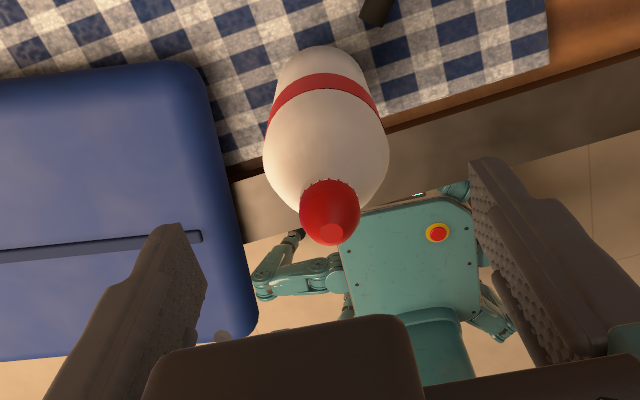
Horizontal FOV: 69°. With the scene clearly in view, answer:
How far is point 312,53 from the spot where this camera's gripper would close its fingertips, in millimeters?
142

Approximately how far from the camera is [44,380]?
5.015 feet

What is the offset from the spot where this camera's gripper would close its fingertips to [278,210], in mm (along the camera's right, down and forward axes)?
(-32, -1, 175)

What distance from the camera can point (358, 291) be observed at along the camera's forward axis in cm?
101.8

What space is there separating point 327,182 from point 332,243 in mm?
22

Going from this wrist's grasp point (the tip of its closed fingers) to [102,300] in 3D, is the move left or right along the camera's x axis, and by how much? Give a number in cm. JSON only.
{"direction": "left", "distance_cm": 6.1}

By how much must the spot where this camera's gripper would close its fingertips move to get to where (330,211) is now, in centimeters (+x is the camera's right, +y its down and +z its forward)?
(0.1, -0.5, -0.3)

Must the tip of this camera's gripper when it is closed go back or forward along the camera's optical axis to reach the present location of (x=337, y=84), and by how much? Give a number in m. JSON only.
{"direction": "forward", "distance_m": 0.052}

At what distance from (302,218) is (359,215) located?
0.020 m

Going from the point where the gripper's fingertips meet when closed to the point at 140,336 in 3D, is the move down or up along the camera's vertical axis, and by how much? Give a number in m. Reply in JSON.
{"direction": "down", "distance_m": 0.024}

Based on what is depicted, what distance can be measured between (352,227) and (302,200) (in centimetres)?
2.0

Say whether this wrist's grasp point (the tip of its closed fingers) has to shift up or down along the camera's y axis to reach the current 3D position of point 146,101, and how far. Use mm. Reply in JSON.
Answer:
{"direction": "up", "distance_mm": 65}

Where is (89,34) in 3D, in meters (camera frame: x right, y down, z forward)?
(-0.136, -0.097, 0.276)

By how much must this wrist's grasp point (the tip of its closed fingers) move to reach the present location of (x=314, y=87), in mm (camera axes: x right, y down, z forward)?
(-5, -58, 48)

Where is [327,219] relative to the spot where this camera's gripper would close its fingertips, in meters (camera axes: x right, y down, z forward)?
(0.000, -0.003, -0.003)

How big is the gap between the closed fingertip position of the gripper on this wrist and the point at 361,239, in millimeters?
799

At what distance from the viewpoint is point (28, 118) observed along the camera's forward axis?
0.877ft

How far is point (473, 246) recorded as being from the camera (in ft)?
3.160

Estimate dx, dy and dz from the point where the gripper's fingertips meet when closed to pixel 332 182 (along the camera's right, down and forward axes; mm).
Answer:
(1, -15, 7)

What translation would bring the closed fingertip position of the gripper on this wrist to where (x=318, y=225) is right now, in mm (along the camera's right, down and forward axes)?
(-3, 0, -2)
